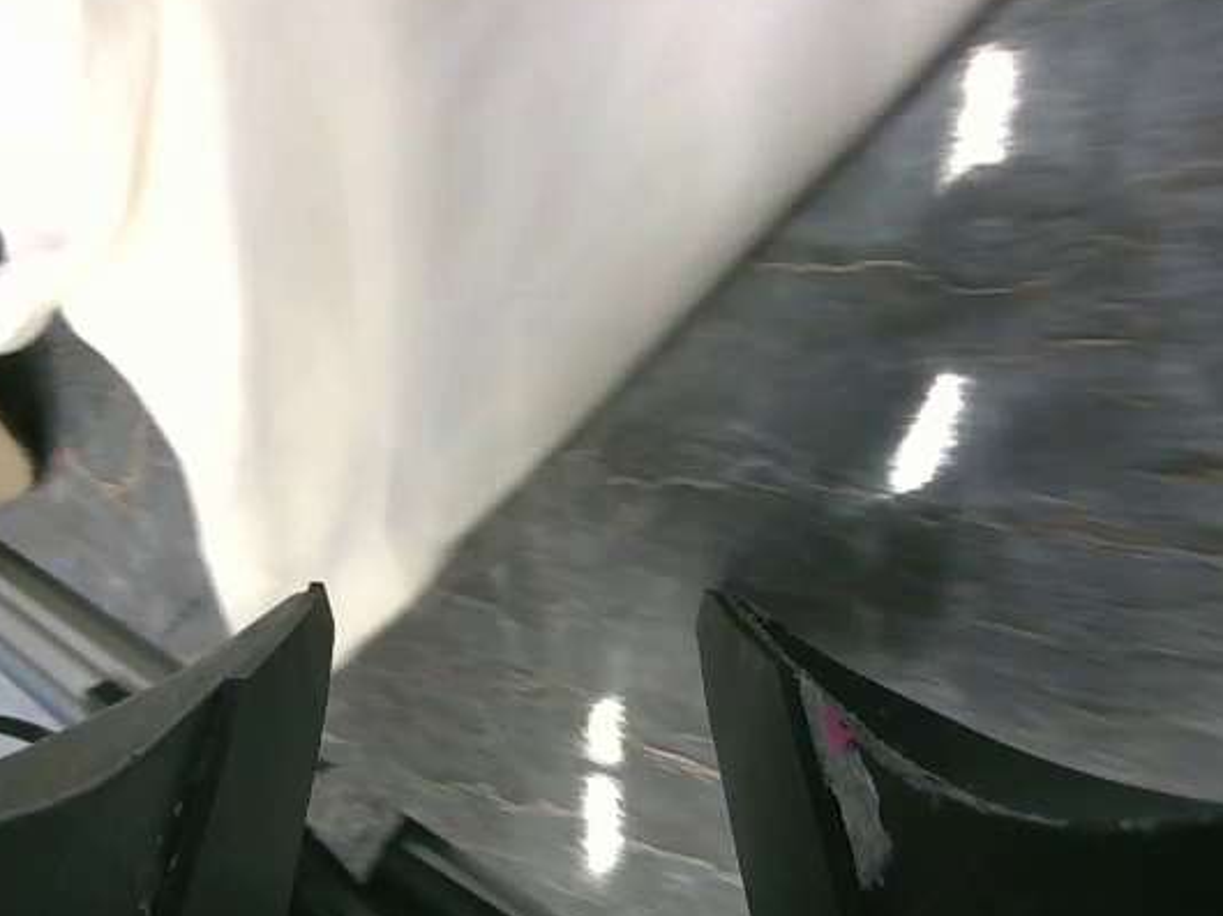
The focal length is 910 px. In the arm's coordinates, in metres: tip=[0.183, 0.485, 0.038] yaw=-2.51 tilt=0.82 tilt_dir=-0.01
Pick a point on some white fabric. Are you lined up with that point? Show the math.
White fabric: at (372, 194)
Where the gripper would land if lowered straight down: (598, 562)
Error right in the picture ≈ -0.042 m
Error up in the picture ≈ 0.063 m
Picture right, in the arm's axes = (cos(yaw), sin(yaw)) = (cos(-2.51), sin(-2.51)) = (-0.807, -0.590)
Picture up, in the arm's axes = (-sin(yaw), cos(yaw)) = (0.590, -0.807)
Move = error right × picture right + error up × picture up = -0.042 × (-0.807, -0.590) + 0.063 × (0.590, -0.807) = (0.071, -0.026) m
Goal = tip + move = (0.183, 0.485) + (0.071, -0.026) = (0.254, 0.459) m
Length of the move = √(0.071² + (-0.026)²) = 0.076 m
Lined up (within 0.02 m)? 0.076 ≥ 0.02, so no
